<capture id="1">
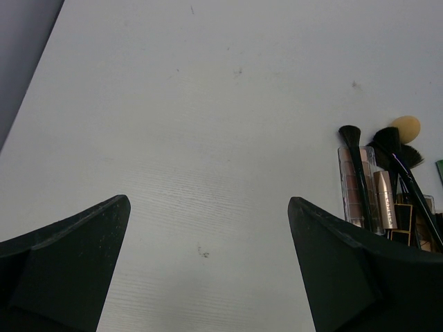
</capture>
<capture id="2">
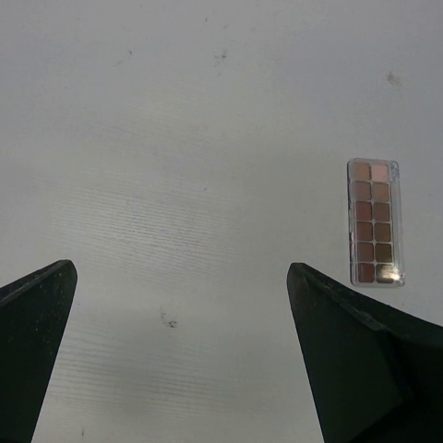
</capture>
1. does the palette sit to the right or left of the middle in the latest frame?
right
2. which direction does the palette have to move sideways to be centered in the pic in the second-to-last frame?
left
